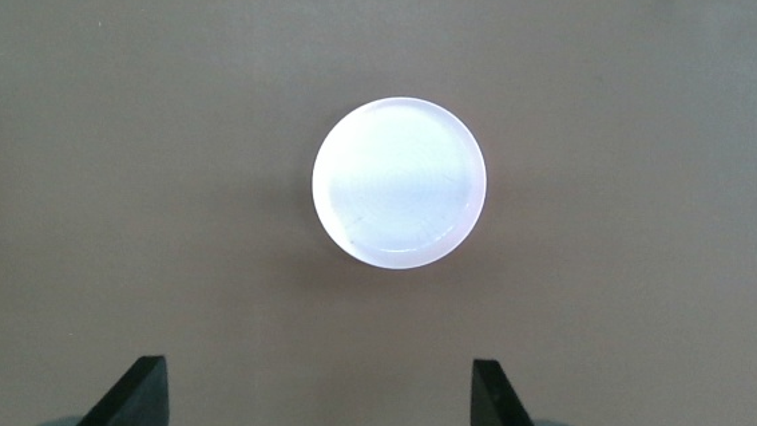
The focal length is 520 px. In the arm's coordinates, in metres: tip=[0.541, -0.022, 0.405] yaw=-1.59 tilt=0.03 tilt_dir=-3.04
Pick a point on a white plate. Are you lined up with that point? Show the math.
White plate: pixel (399, 184)
Spot straight below the gripper: (344, 185)
Gap right in the image ≈ 0.059 m
Gap up in the image ≈ 0.000 m
Image right, in the arm's axes = (cos(yaw), sin(yaw)) = (cos(-1.59), sin(-1.59)) = (-0.019, -1.000)
Image up, in the arm's axes = (-sin(yaw), cos(yaw)) = (1.000, -0.019)
Move = gap right × image right + gap up × image up = 0.059 × (-0.019, -1.000) + 0.000 × (1.000, -0.019) = (-0.001, -0.059) m
Target = tip + move = (0.541, -0.022) + (-0.001, -0.059) = (0.540, -0.081) m
Length of the move = √((-0.001)² + (-0.059)²) = 0.059 m
Lined up (within 0.02 m)? 0.059 ≥ 0.02, so no
